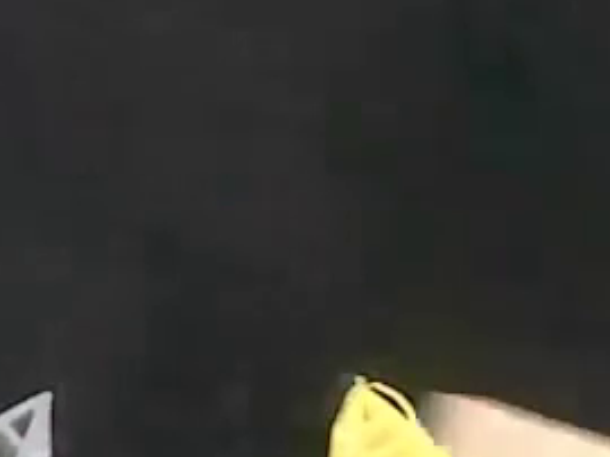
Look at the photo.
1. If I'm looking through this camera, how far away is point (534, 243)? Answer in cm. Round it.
20 cm
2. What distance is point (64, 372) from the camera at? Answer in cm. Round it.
17 cm
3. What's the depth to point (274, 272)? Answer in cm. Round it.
19 cm
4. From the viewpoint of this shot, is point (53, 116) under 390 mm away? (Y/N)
Y
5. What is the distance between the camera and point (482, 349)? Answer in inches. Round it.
8 in
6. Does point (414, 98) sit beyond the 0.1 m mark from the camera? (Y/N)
Y
